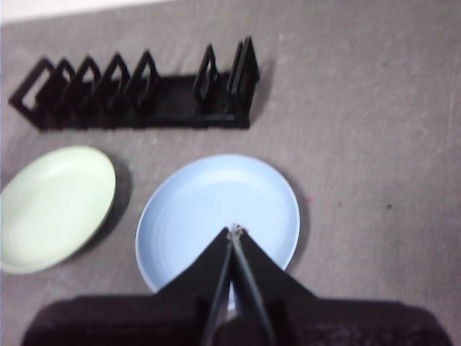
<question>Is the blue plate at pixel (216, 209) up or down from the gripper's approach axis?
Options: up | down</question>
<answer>down</answer>
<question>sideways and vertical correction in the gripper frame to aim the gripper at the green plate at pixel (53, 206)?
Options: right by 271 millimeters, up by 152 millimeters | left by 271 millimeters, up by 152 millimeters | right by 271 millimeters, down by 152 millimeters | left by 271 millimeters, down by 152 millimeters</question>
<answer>left by 271 millimeters, down by 152 millimeters</answer>
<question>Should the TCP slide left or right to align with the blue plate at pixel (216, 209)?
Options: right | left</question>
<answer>left</answer>
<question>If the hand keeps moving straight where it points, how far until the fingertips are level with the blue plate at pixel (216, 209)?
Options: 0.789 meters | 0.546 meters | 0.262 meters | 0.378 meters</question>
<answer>0.262 meters</answer>
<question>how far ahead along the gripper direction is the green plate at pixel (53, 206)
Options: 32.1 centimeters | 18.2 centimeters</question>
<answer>32.1 centimeters</answer>
